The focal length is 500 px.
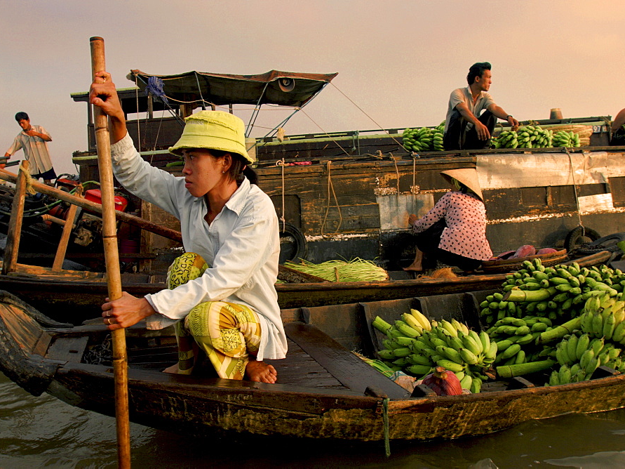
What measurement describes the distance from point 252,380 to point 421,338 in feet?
4.75

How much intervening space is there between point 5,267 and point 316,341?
370 cm

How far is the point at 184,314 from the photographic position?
2186 millimetres

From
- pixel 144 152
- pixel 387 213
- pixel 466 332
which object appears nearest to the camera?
pixel 466 332

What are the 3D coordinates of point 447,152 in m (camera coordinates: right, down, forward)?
(1.95, -1.18, 7.19)

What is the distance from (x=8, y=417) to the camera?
356cm

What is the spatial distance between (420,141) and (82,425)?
7140 mm

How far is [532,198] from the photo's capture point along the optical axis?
24.1ft

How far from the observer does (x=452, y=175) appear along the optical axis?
5632 millimetres

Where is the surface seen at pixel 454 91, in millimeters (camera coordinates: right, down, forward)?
(2012, -2018, 7031)

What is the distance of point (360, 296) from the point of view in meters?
5.17

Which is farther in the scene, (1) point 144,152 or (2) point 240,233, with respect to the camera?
(1) point 144,152

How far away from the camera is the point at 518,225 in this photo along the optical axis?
7.21m

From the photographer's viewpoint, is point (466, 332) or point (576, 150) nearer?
point (466, 332)

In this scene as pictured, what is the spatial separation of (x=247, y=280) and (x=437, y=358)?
1577 millimetres

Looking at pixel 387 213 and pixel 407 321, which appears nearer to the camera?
pixel 407 321

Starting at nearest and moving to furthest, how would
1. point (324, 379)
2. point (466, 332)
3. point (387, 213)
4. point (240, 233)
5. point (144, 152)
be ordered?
point (240, 233) → point (324, 379) → point (466, 332) → point (387, 213) → point (144, 152)

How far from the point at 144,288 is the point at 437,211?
3.39 m

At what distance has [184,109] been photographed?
8005 millimetres

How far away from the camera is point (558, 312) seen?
379 centimetres

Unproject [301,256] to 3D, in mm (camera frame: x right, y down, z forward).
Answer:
(-147, 288, 6460)

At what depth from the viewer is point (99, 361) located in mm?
3332

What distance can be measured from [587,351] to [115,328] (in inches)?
116
